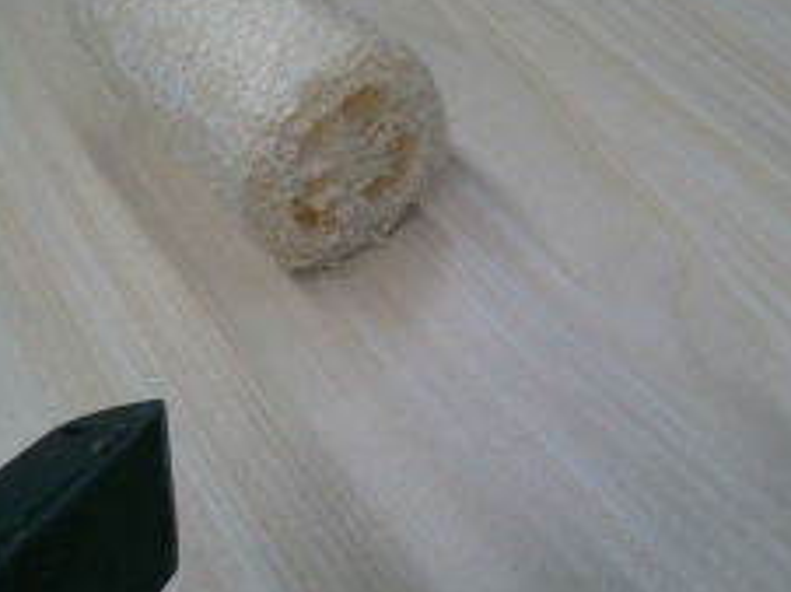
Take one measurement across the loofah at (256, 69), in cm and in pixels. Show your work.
Actual size ~ 3.9 cm
Endpoints: (179, 138), (331, 4)
Size in the image = sqrt((331 - 179)**2 + (138 - 4)**2) = 203 px
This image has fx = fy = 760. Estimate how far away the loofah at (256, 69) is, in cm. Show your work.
Distance from the camera = focal length * actual size / size in the image = 760 * 3.9 / 203 = 14.6 cm
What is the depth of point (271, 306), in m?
0.167
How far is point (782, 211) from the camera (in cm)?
17.8
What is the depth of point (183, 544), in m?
0.140
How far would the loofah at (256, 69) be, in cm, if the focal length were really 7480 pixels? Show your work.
Distance from the camera = focal length * actual size / size in the image = 7480 * 3.9 / 203 = 143.7 cm
